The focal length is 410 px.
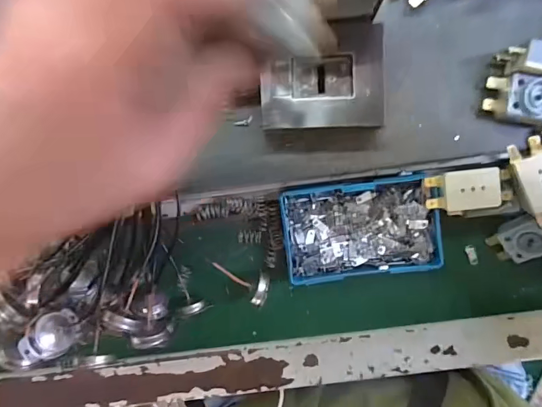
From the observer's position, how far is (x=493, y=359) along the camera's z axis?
32.6cm

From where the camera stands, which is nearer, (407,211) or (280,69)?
(280,69)

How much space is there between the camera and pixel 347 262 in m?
0.316

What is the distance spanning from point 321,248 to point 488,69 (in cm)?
17.4

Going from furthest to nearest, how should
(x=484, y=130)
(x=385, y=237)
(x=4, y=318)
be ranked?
(x=385, y=237), (x=484, y=130), (x=4, y=318)

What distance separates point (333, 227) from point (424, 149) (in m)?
0.088

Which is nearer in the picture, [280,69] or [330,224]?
[280,69]

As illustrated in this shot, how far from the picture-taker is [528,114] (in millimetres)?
265

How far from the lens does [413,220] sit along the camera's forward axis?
1.007ft

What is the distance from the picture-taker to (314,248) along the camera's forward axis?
0.318m

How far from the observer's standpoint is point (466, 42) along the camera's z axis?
0.284 meters

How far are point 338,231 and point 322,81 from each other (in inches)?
4.47

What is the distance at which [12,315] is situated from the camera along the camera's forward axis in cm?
23.5

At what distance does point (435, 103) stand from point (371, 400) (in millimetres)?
245

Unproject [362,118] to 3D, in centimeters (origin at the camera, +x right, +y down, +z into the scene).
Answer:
(6.0, -5.6, 26.8)

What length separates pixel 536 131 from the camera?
0.918 feet

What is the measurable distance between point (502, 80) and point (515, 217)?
0.357ft

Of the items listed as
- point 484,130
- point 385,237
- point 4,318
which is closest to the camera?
point 4,318

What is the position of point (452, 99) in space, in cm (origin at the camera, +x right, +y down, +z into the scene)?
(12.8, -7.3, 28.7)

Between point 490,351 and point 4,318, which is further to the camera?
point 490,351

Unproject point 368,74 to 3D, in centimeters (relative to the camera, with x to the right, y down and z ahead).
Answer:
(6.3, -8.3, 26.5)

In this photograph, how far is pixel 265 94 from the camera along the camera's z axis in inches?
10.53

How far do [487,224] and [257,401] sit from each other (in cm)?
26.6
